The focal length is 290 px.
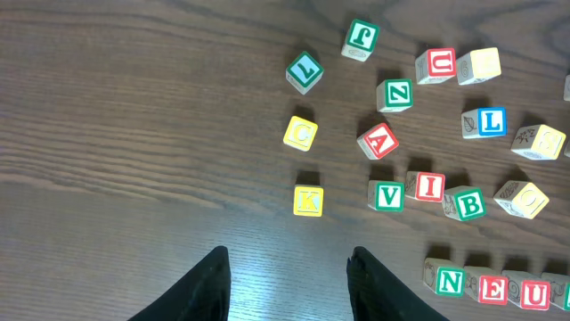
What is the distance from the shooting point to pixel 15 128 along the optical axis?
33.7 centimetres

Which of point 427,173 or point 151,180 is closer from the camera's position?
point 427,173

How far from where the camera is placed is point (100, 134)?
337 millimetres

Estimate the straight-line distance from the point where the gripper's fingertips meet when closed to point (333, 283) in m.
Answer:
0.269

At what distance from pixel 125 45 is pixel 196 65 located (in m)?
0.089

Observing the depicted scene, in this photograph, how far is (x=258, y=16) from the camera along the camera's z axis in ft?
1.113

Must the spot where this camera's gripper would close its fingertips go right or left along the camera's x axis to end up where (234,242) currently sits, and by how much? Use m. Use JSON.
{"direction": "left", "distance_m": 0.060}

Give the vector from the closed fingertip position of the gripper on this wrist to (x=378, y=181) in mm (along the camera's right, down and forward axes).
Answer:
(99, -12, 215)

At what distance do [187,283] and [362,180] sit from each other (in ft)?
0.952

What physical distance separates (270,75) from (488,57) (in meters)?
0.238

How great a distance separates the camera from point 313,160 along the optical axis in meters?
0.337

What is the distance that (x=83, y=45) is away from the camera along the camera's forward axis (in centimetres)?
33.9

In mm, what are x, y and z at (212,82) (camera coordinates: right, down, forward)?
(-87, -92, 338)

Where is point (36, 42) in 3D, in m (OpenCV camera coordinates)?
(-0.296, -0.140, 0.339)

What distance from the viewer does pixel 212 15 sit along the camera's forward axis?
0.339 metres

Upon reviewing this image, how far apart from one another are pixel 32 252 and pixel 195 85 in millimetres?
273

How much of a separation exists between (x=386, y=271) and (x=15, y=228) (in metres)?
0.434

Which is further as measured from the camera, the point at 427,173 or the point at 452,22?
the point at 452,22

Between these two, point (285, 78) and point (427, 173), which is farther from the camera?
point (285, 78)

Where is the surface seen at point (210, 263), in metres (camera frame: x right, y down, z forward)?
(-0.021, 0.028, 0.079)

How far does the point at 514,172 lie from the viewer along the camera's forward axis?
337mm

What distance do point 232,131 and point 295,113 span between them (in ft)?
0.251

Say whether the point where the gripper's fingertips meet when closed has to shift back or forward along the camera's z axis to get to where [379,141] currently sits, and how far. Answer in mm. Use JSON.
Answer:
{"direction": "forward", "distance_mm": 212}

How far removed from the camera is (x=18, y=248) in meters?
0.335

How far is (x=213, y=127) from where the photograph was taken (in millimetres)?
337
